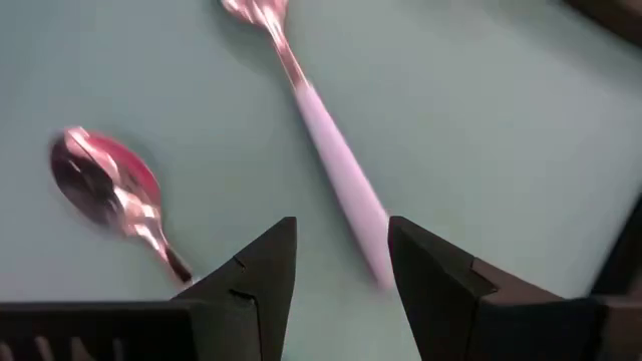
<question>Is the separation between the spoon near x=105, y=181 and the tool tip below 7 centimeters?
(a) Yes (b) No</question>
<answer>b</answer>
